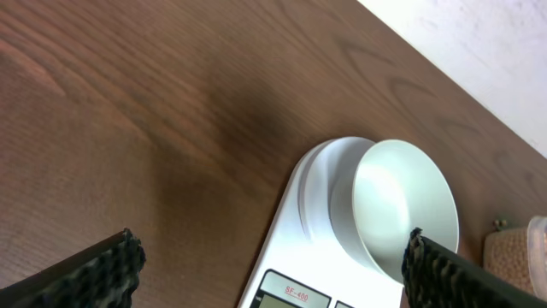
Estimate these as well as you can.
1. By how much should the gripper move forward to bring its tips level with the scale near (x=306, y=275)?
Approx. 3.8 inches.
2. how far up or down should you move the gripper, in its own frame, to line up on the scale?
4.9 inches down.
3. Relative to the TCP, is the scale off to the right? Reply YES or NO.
YES.
